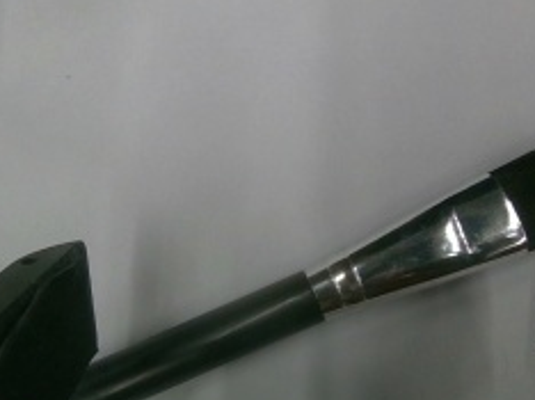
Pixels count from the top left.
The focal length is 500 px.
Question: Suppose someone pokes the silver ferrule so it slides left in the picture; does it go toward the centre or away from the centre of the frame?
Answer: toward the centre

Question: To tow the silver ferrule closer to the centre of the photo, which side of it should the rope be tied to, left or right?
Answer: left

